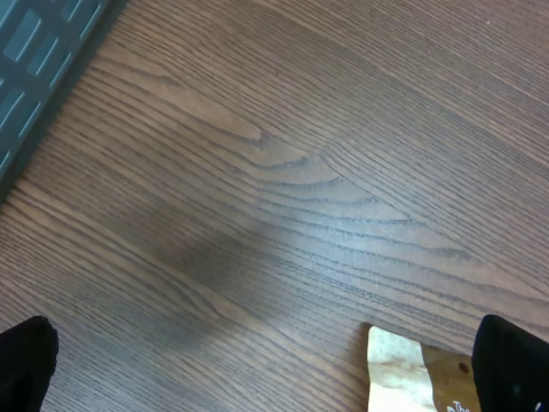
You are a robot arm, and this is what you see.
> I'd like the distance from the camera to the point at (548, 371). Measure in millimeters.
71
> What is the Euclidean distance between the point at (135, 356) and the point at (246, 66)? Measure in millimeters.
235
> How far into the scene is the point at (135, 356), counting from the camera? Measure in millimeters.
270
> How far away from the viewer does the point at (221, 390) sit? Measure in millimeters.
275
